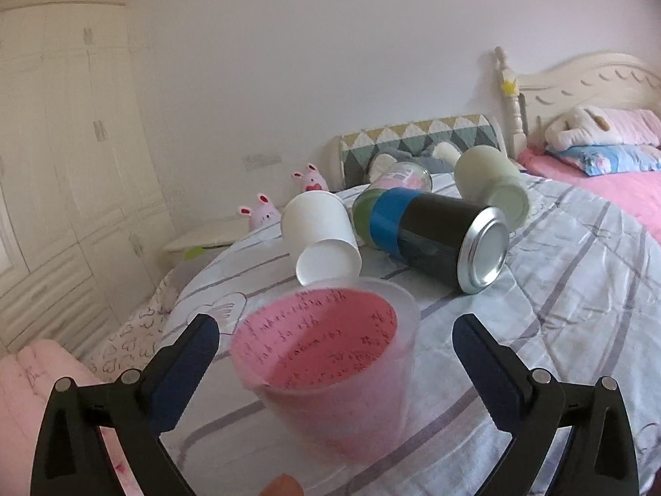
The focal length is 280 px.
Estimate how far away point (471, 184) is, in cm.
27.0
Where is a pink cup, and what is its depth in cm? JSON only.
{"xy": [326, 356], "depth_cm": 12.1}
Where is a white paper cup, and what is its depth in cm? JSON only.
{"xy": [318, 233], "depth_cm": 22.1}
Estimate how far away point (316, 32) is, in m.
1.143
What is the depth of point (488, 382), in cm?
7.6
